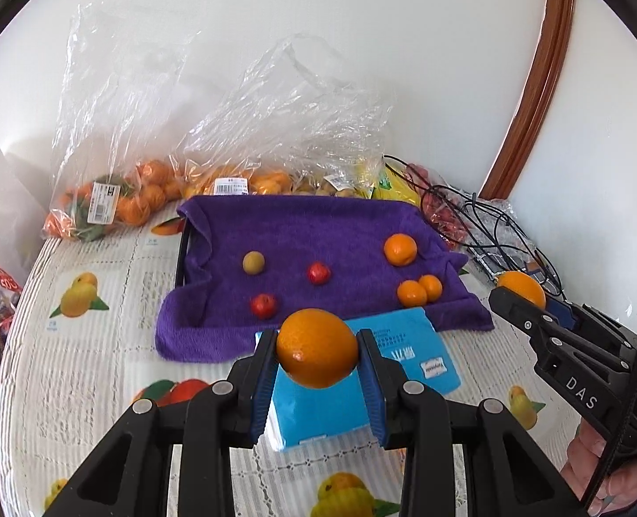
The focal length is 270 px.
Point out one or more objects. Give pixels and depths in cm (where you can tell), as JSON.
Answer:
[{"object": "fruit-print tablecloth", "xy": [91, 357], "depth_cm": 18.1}, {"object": "blue tissue pack", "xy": [355, 384]}, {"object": "greenish fruit", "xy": [253, 263], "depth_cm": 28.6}, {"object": "purple towel", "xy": [321, 234], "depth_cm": 37.2}]

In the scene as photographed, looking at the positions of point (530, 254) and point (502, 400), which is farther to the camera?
point (530, 254)

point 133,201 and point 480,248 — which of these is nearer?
point 133,201

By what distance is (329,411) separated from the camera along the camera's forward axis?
15.6cm

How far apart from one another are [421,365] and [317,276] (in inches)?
5.72

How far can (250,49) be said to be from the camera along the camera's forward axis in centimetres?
30.7

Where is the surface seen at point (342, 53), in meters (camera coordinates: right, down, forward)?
(0.039, -0.331, 0.347)

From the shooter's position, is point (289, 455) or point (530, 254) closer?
point (289, 455)

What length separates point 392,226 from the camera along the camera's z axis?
0.42 metres

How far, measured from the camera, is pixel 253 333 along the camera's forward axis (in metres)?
0.21

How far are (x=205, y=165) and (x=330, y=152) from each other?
0.18 meters

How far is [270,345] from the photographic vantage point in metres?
0.10

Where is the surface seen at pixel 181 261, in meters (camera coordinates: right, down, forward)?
(-0.139, 0.002, 0.251)

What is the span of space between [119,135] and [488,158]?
0.76 metres

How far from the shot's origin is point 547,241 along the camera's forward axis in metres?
0.50

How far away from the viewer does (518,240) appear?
18.40 inches

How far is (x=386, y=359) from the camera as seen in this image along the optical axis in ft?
0.30

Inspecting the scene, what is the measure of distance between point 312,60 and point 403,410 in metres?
0.42
